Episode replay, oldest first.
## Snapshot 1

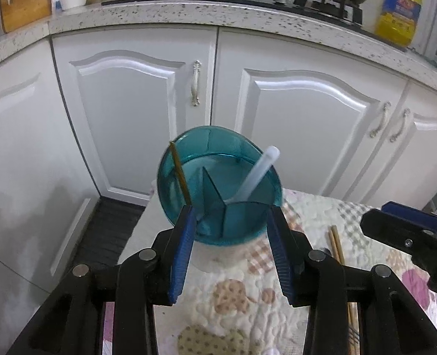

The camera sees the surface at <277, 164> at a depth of 23.5in.
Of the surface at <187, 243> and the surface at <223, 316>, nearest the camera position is the surface at <187, 243>.
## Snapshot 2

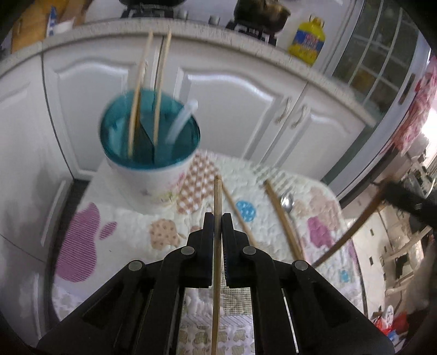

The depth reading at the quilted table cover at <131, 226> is 8.4in.
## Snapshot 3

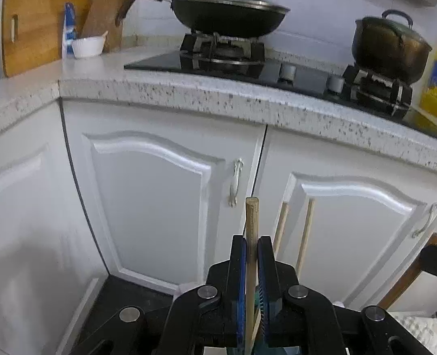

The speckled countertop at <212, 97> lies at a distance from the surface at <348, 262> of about 19.6in.
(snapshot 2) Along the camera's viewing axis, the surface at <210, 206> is 10.9in out.
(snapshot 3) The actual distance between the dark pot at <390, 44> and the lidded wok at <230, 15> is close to 15.1in.
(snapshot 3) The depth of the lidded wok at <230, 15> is 19.0in.
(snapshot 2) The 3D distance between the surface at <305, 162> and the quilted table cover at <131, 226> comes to 29.5in.
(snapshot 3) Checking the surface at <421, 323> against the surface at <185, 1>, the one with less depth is the surface at <421, 323>.
